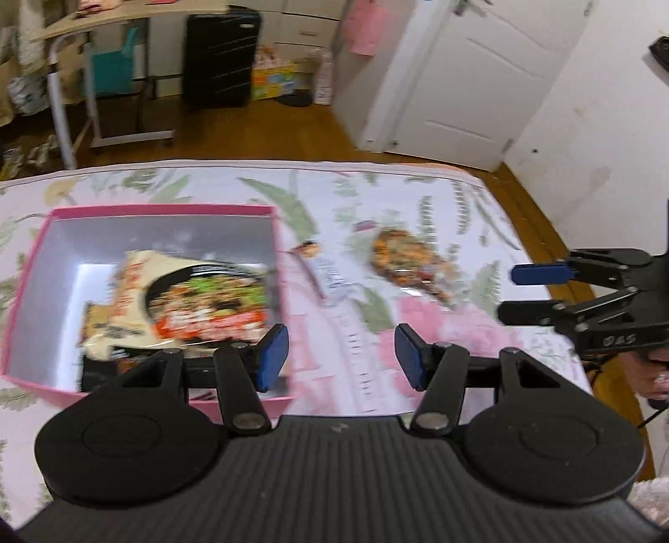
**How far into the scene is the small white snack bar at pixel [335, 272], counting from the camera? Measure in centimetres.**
The small white snack bar at pixel [335, 272] appears at a camera distance of 39.8 cm.

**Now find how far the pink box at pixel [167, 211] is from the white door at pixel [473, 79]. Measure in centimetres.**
A string stretched from the white door at pixel [473, 79] to the pink box at pixel [167, 211] would measure 150.8 cm.

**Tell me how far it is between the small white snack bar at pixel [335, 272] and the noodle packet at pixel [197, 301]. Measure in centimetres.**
The 3D distance between the small white snack bar at pixel [335, 272] and the noodle packet at pixel [197, 301] comes to 18.6 cm.

